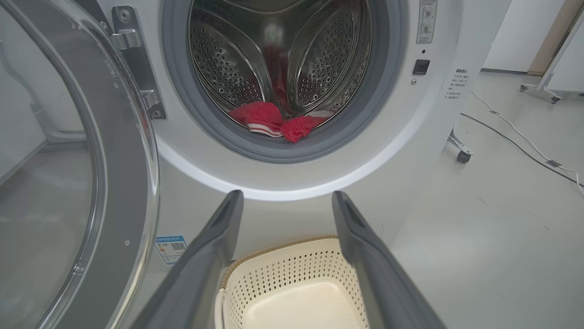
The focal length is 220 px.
Which has the larger depth value, the spot at column 269, row 211 or the spot at column 536, row 97?
=> the spot at column 536, row 97
Measure the straight-line distance from the spot at column 208, row 187 to the spot at column 269, row 211.
=> 128 mm
Can you tell me which is farther away, the spot at column 425, row 43 or the spot at column 293, row 222?
=> the spot at column 293, row 222
Would you say the spot at column 314, row 190 sits under 300 mm away from the camera?
=> no
Seen from the camera, which is farther off, the spot at column 313, row 215 or the spot at column 208, row 187?
=> the spot at column 313, row 215
Tell me how far it is between the spot at column 425, row 43 and the spot at column 536, row 97.
=> 2600 mm
